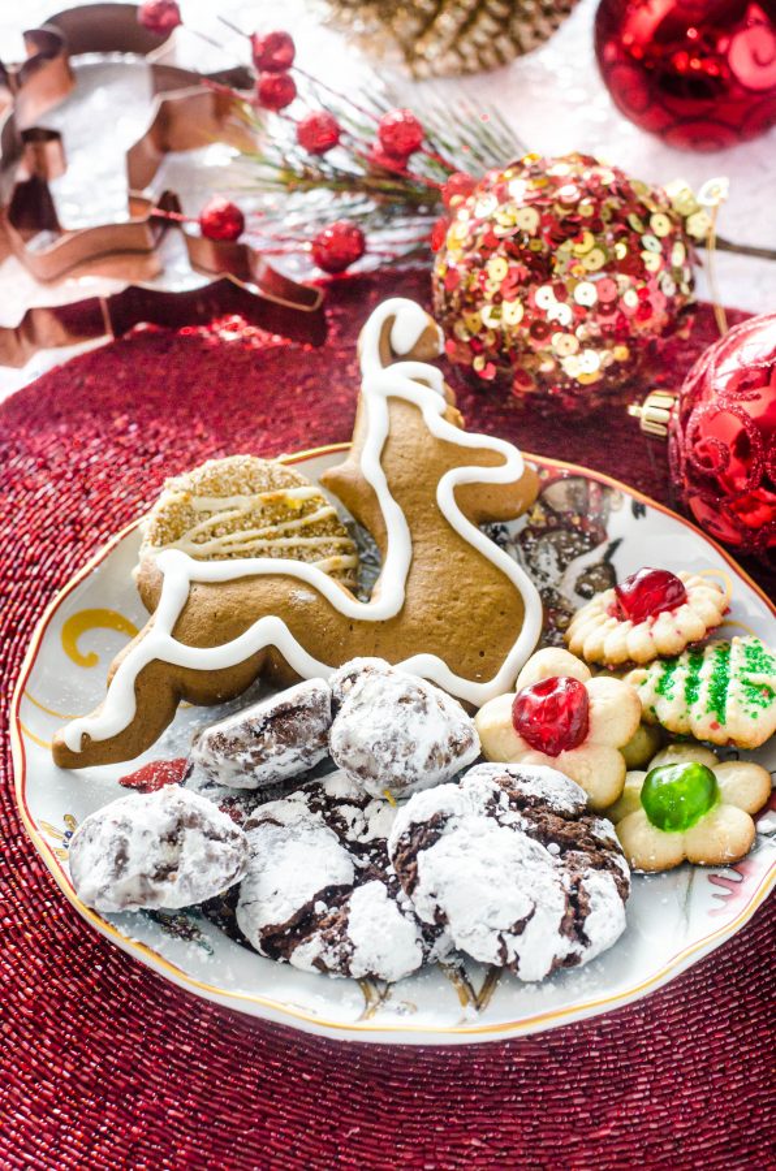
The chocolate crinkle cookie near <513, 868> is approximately 2.3 inches in width.
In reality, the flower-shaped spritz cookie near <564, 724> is 1.4 inches wide.
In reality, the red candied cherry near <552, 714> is 0.7 inches wide.
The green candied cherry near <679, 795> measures 0.7 inches across.
